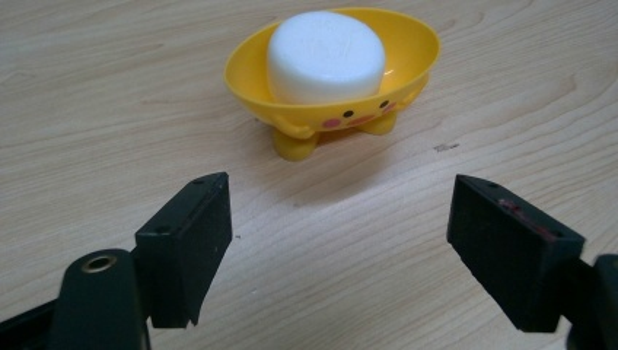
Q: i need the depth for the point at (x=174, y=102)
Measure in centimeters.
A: 22.5 cm
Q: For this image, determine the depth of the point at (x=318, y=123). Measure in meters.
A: 0.167 m
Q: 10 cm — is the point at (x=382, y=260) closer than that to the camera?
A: No
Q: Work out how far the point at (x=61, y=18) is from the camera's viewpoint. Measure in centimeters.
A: 26.5 cm
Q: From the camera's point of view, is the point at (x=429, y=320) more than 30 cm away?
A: No
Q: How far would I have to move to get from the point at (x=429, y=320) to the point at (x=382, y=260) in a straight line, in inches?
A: 1.5 in
